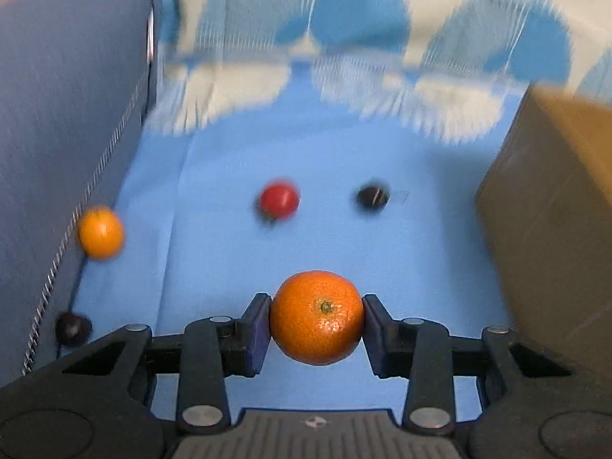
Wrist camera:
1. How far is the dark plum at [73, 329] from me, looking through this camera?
About 22.3 cm from the camera.
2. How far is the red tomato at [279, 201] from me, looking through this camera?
About 31.3 cm from the camera.
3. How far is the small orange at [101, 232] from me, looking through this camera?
About 26.9 cm from the camera.
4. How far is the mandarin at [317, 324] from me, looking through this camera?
About 13.4 cm from the camera.
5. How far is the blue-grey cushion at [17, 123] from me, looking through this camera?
About 18.5 cm from the camera.
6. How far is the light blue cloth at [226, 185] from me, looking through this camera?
About 34.1 cm from the camera.
